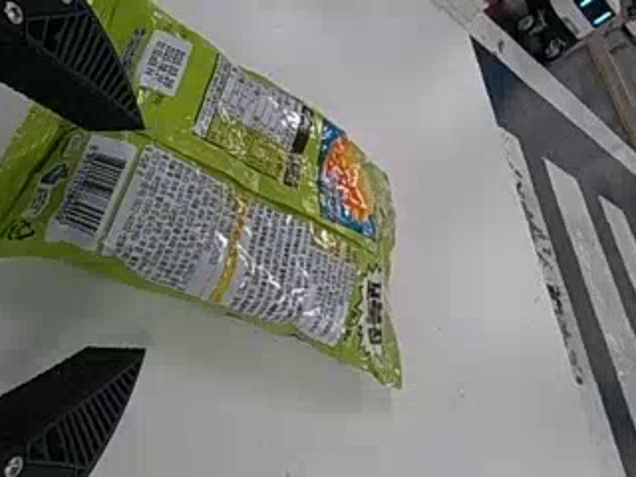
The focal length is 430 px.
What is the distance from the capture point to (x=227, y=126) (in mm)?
223

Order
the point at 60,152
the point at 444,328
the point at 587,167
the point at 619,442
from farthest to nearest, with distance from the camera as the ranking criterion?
the point at 587,167
the point at 619,442
the point at 444,328
the point at 60,152

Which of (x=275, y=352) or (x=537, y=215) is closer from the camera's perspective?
(x=275, y=352)

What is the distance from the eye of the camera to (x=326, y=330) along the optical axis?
226 millimetres

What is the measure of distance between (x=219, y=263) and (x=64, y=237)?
64 millimetres

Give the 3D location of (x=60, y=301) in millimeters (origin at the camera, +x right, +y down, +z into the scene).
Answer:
(-112, 27, 182)

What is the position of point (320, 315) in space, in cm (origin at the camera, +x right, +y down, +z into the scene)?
(0.1, 3.9, 22.3)

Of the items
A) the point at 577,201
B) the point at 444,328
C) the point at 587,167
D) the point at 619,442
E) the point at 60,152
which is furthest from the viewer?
the point at 587,167

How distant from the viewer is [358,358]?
0.243m

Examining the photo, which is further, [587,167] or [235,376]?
[587,167]

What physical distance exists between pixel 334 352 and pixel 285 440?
0.053 meters

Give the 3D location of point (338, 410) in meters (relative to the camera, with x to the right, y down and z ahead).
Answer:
(0.012, 0.103, 0.258)

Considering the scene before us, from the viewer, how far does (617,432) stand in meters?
2.257

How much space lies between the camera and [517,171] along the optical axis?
274.5cm

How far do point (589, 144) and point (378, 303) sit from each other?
4798 mm

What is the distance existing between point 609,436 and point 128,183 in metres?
2.702

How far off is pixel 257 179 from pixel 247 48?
15.8 cm

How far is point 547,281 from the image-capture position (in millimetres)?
2410

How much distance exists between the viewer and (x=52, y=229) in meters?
0.168

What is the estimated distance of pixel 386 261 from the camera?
28.5 cm

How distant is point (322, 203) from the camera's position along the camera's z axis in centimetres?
24.9

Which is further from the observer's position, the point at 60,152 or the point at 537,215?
the point at 537,215

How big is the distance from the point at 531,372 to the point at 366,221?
0.263 m
